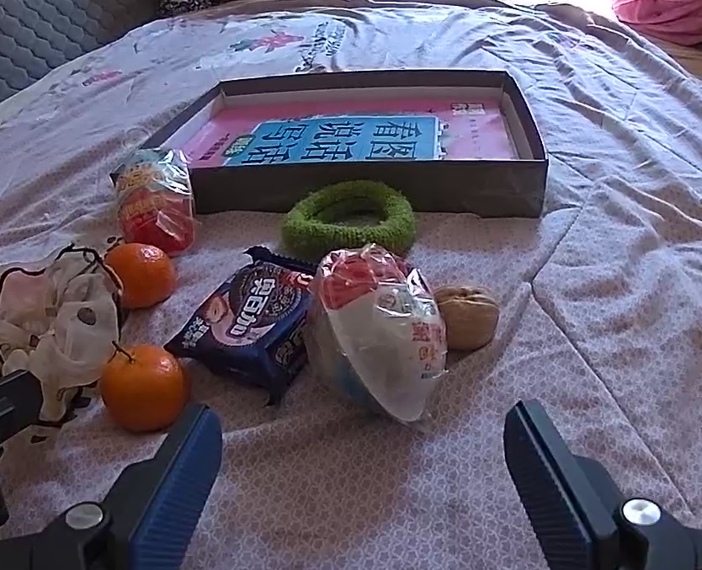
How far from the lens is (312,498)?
171mm

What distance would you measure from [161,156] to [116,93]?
42.0 cm

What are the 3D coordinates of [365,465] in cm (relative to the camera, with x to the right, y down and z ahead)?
(0.5, 6.6, 18.3)

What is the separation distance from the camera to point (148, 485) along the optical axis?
0.275 ft

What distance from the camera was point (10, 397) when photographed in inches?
5.48

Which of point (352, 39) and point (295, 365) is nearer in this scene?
point (295, 365)

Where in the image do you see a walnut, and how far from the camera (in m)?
(466, 317), 0.211 m

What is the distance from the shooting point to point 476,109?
0.454 metres

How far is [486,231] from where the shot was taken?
0.296 metres

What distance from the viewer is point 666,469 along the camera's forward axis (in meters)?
0.161

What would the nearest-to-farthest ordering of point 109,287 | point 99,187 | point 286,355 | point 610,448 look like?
point 610,448 < point 286,355 < point 109,287 < point 99,187

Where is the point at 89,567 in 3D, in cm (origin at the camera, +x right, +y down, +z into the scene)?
(-4.0, 4.3, 6.3)

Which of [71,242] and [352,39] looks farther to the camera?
[352,39]

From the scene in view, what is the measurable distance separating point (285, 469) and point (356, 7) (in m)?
0.959

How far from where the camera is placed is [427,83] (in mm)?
484

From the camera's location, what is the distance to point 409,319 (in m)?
0.180

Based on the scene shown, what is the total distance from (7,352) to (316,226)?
0.166m

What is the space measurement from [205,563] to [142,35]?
3.451ft
